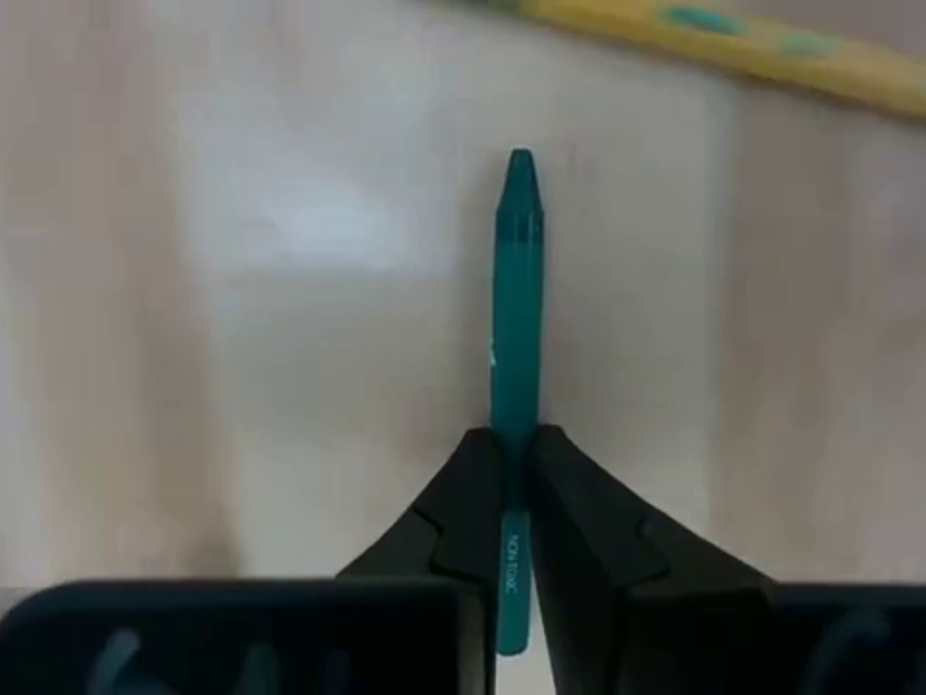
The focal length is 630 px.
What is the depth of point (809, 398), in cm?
10.2
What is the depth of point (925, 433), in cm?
10.2
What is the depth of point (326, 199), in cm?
10.0
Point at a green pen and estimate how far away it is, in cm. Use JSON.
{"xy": [514, 331], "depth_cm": 9.7}
